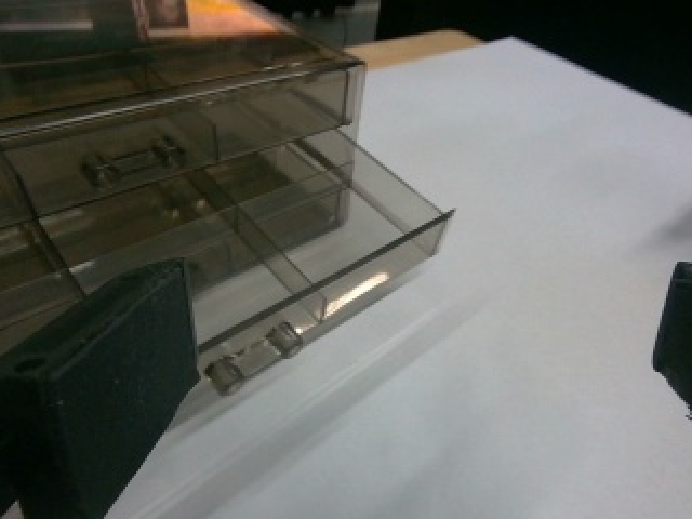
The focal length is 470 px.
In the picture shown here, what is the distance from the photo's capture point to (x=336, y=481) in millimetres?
188

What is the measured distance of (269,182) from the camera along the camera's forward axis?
0.793ft

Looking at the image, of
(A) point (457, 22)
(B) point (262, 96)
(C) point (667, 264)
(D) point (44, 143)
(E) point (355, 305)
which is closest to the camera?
(D) point (44, 143)

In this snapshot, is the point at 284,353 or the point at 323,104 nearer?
the point at 284,353

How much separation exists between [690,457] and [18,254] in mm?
298

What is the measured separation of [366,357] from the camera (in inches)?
9.10

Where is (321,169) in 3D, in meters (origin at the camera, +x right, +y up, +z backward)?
(-0.013, 0.048, -0.253)

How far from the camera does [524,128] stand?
43.0cm

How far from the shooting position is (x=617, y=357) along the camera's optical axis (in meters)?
0.245

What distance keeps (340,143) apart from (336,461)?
0.155 m

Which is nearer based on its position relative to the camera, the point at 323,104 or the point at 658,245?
the point at 323,104

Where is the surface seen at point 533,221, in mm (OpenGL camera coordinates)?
(134, 27, -327)

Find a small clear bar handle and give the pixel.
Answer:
(251,357)

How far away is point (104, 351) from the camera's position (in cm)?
6.5

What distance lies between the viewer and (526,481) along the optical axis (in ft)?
0.633

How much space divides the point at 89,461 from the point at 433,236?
0.593 ft

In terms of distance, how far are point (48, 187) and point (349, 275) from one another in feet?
0.364

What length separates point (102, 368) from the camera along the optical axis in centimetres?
6.5
